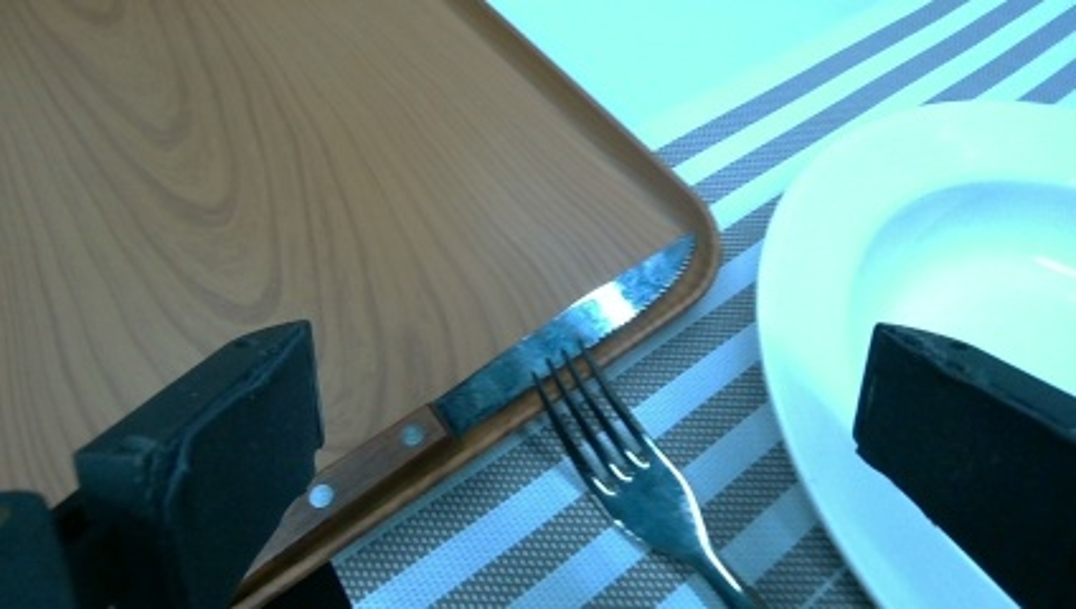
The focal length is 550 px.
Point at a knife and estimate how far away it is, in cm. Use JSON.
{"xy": [338, 508], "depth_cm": 14.1}
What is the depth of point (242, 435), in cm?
6.8
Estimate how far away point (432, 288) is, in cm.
18.6
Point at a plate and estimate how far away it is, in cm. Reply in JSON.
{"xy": [919, 239], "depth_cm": 18.5}
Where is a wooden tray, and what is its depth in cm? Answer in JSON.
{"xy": [326, 161], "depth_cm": 21.3}
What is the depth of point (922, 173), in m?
0.18
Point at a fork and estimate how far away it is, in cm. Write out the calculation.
Pixel: (633, 478)
Edges: (612, 515), (673, 469)
Size in pixels = √((673 - 612)² + (515 - 469)²) = 76 px
Physical size ≈ 2.2 cm
Distance from the camera = focal length × physical size / size in pixels = 550 × 2.2 / 76 = 15.9 cm
